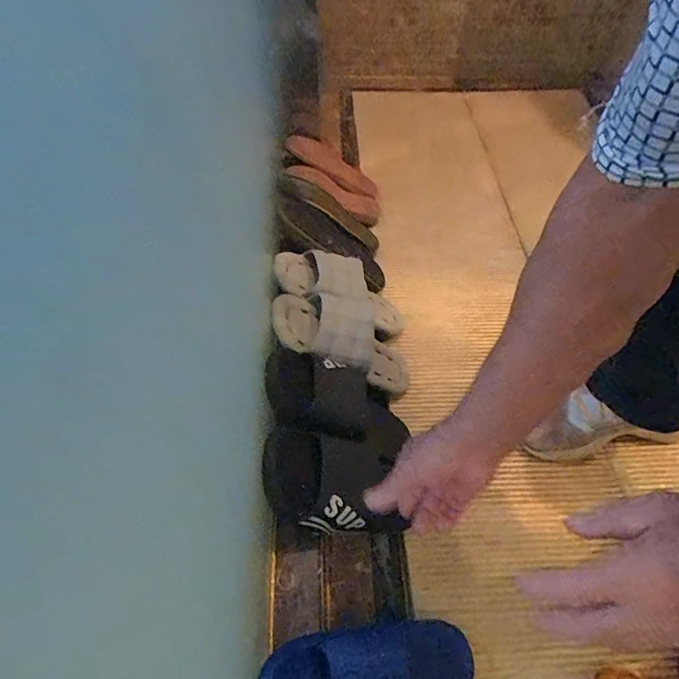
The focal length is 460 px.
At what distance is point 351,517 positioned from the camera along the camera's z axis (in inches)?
20.22

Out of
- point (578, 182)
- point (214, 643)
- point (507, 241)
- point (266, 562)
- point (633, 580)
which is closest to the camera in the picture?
point (633, 580)

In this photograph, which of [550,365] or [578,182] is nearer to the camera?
[578,182]

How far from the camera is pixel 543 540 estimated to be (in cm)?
63.7

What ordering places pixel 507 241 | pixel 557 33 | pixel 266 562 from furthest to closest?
pixel 557 33, pixel 507 241, pixel 266 562

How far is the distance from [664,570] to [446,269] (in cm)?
71.4

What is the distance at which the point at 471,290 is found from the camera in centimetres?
88.4

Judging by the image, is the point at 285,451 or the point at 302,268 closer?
the point at 285,451

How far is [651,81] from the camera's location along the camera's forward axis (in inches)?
9.77

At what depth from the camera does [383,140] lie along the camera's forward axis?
1263 millimetres

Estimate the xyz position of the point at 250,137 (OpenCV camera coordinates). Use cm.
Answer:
(-17.3, -39.2, 88.6)

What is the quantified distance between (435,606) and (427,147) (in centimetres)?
113.0

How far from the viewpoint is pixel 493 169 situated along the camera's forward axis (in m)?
1.266

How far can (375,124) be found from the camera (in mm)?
1292

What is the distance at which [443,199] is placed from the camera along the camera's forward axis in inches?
46.95

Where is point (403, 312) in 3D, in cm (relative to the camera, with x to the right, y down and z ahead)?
(12.3, -5.2, 88.0)

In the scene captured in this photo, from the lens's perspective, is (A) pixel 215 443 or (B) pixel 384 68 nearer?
(A) pixel 215 443

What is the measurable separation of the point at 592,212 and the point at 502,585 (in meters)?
0.494

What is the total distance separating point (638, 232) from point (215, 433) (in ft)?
1.545

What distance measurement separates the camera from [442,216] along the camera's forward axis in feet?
3.742

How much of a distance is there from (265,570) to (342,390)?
23.6cm

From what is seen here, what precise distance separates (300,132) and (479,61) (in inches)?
36.46

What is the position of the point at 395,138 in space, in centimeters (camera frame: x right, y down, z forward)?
(15.5, -55.9, 126.9)
